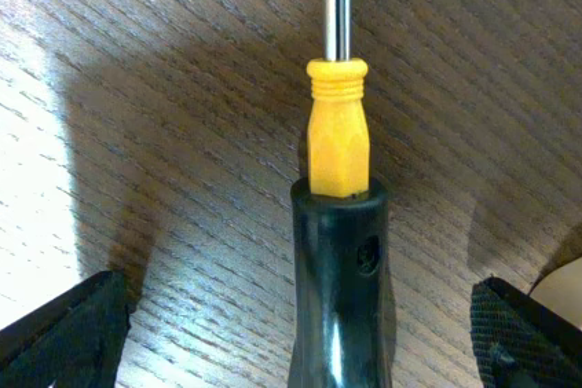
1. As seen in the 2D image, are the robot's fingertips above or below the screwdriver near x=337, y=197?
below
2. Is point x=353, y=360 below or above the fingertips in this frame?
below
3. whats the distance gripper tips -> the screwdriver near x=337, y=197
1.1 inches
